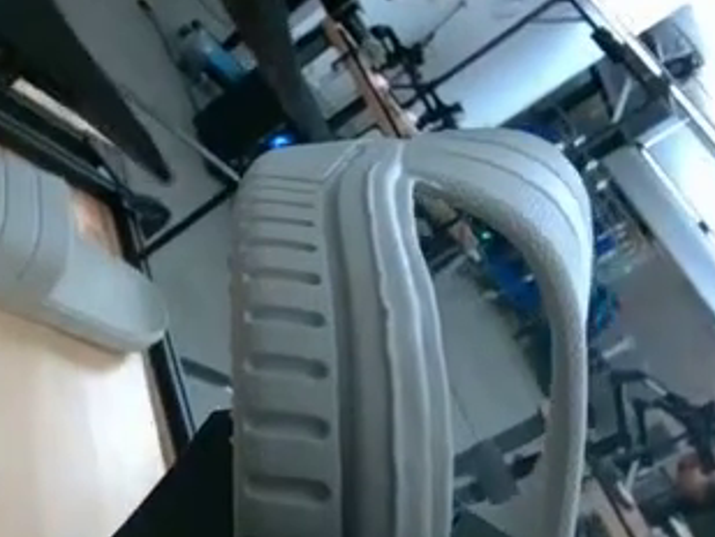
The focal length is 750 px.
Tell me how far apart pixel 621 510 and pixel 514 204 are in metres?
3.167

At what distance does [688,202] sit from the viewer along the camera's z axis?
16.473 feet

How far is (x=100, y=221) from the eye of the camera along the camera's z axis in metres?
0.744

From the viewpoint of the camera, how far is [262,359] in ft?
0.233

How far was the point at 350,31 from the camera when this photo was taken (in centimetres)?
425.0

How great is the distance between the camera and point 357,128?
164.60 inches

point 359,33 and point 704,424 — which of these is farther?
point 359,33

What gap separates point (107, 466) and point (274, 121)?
334.0 cm

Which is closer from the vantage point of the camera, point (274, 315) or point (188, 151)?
point (274, 315)

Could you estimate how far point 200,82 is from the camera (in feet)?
14.101

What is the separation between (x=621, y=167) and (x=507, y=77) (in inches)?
38.42

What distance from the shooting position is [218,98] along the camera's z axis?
383.8 centimetres

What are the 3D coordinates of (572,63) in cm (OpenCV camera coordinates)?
(123.8, -120.4, 482.6)

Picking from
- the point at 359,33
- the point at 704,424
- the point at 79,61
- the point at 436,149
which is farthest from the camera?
the point at 359,33

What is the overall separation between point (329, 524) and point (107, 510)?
44.4cm

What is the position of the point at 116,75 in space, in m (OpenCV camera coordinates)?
(-1.102, -0.888, 3.373)

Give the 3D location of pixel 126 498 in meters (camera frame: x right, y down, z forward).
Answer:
(-0.154, 0.154, 0.479)

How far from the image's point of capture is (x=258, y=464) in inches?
2.65

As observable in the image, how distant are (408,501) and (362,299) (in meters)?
0.019

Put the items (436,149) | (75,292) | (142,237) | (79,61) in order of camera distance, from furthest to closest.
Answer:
(142,237), (75,292), (79,61), (436,149)

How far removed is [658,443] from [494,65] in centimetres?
243.8

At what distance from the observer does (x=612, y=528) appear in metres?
2.905

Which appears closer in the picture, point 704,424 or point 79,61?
point 79,61
